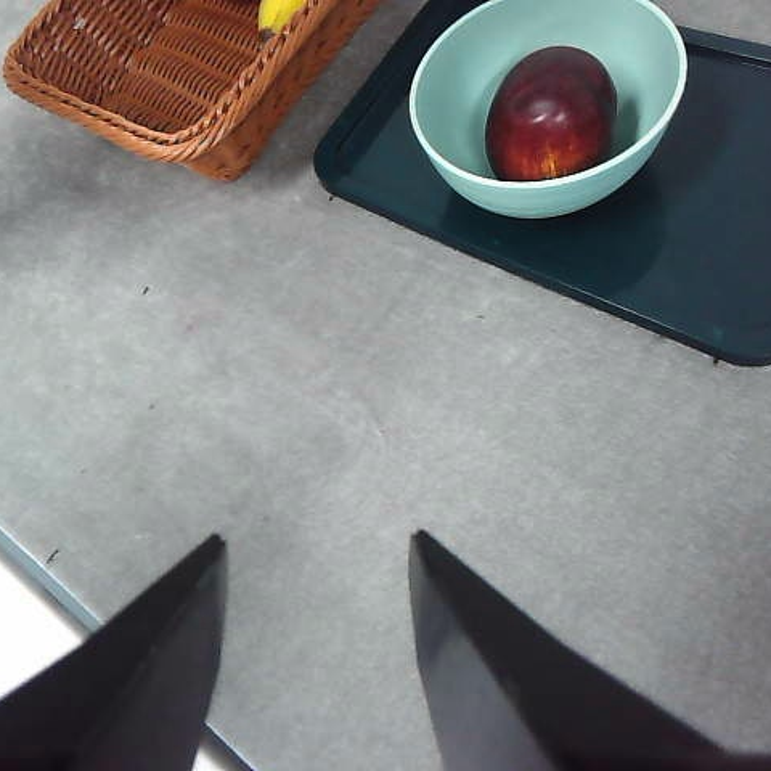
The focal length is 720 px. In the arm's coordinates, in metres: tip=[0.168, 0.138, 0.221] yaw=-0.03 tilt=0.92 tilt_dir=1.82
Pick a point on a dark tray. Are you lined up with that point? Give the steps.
Dark tray: pixel (699, 252)
Spot straight below the gripper: (485, 686)
Offset right in the picture ~ 0.116 m
Offset up in the picture ~ 0.179 m
Picture right, in the arm's axes = (cos(yaw), sin(yaw)) = (cos(-0.03), sin(-0.03)) = (1.000, -0.030)
Picture up, in the arm's axes = (-sin(yaw), cos(yaw)) = (0.030, 1.000)
Move = offset right * picture right + offset up * picture up = 0.116 * (1.000, -0.030) + 0.179 * (0.030, 1.000) = (0.121, 0.176) m
New position = tip + move = (0.168, 0.138) + (0.121, 0.176) = (0.289, 0.314) m
Distance to move = sqrt(0.121**2 + 0.176**2) = 0.214 m
Lined up (within 0.02 m)? 0.214 >= 0.02, so no
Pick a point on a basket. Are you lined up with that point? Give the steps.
Basket: pixel (171, 79)
Spot straight below the gripper: (485, 686)
Offset right in the picture ~ -0.166 m
Offset up in the picture ~ 0.383 m
Picture right, in the arm's axes = (cos(yaw), sin(yaw)) = (cos(-0.03), sin(-0.03)) = (1.000, -0.030)
Picture up, in the arm's axes = (-sin(yaw), cos(yaw)) = (0.030, 1.000)
Move = offset right * picture right + offset up * picture up = -0.166 * (1.000, -0.030) + 0.383 * (0.030, 1.000) = (-0.155, 0.388) m
New position = tip + move = (0.168, 0.138) + (-0.155, 0.388) = (0.013, 0.526) m
Distance to move = sqrt((-0.155)**2 + 0.388**2) = 0.418 m
Lined up (within 0.02 m)? 0.418 >= 0.02, so no
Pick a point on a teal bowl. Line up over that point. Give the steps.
Teal bowl: pixel (628, 32)
Spot straight below the gripper: (485, 686)
Offset right in the picture ~ 0.102 m
Offset up in the picture ~ 0.271 m
Picture right, in the arm's axes = (cos(yaw), sin(yaw)) = (cos(-0.03), sin(-0.03)) = (1.000, -0.030)
Picture up, in the arm's axes = (-sin(yaw), cos(yaw)) = (0.030, 1.000)
Move = offset right * picture right + offset up * picture up = 0.102 * (1.000, -0.030) + 0.271 * (0.030, 1.000) = (0.110, 0.268) m
New position = tip + move = (0.168, 0.138) + (0.110, 0.268) = (0.278, 0.406) m
Distance to move = sqrt(0.110**2 + 0.268**2) = 0.290 m
Lined up before moving (within 0.02 m)? 0.290 >= 0.02, so no
